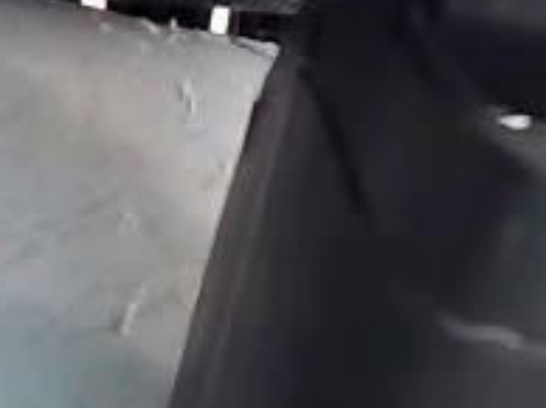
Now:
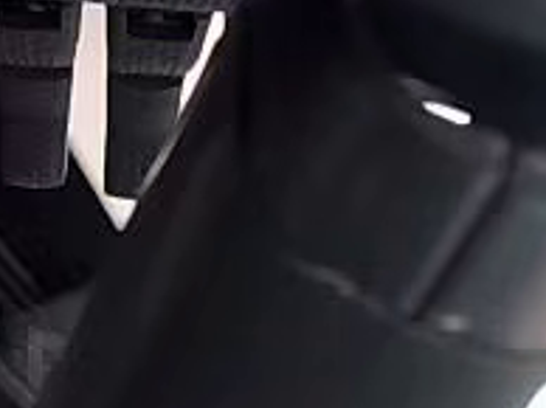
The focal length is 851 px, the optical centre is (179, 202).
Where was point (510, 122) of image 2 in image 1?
on the gripper
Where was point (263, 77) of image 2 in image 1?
on the gripper
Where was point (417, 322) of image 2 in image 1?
on the gripper
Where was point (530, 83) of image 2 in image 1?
on the gripper
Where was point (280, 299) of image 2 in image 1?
on the gripper
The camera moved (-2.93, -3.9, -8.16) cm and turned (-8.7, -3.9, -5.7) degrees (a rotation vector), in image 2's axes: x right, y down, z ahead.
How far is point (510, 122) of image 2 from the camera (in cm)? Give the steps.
Match in image 1: it moves with the camera, so can't triangulate
Depth by eye ≈ 5.6 cm
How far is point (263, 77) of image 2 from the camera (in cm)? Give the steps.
Match in image 1: it moves with the camera, so can't triangulate
Depth by eye ≈ 6.3 cm
